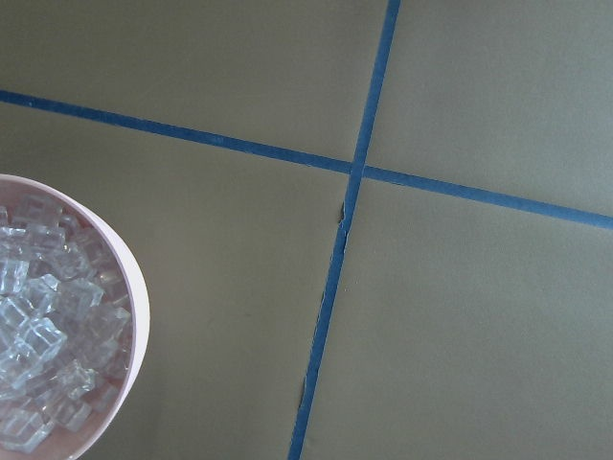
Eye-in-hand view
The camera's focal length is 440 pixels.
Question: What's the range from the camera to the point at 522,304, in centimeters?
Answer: 36.6

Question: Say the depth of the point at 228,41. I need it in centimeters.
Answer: 38.1

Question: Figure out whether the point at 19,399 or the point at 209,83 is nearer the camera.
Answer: point at 19,399

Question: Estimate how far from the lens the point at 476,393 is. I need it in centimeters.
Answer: 36.5

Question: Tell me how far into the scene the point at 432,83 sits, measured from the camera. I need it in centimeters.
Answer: 37.4

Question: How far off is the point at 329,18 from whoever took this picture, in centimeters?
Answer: 37.9

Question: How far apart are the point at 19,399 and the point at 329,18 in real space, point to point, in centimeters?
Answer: 38.2

